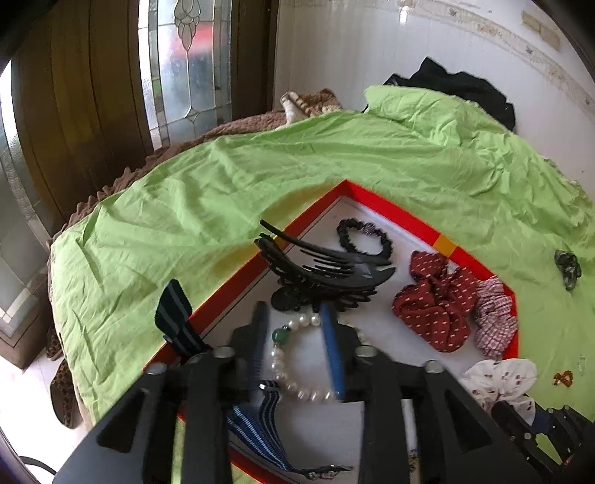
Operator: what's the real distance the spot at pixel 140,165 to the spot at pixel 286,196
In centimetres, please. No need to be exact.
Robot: It comes to 66 centimetres.
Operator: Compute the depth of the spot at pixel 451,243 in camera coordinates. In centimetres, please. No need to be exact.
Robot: It's about 21 centimetres away.
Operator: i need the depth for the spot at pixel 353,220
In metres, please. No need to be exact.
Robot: Around 0.23 metres.
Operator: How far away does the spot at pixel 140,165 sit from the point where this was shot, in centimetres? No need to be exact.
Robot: The depth is 60 centimetres.
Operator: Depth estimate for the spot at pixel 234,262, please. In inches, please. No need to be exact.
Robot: 7 inches.
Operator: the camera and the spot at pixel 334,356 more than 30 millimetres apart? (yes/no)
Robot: yes
